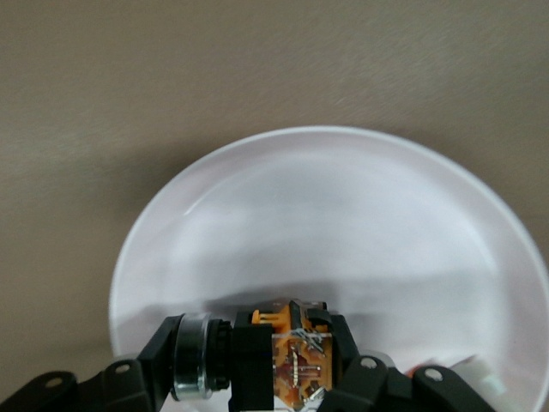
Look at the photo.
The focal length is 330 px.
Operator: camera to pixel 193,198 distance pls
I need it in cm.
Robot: Depth: 14.1 centimetres.
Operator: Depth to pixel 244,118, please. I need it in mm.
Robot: 139 millimetres.
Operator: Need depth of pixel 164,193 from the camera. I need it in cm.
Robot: Its depth is about 13.6 centimetres.
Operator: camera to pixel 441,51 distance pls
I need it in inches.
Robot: It's roughly 5.0 inches from the lens.
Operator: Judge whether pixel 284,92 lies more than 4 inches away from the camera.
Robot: Yes
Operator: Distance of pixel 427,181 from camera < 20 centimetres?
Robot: Yes
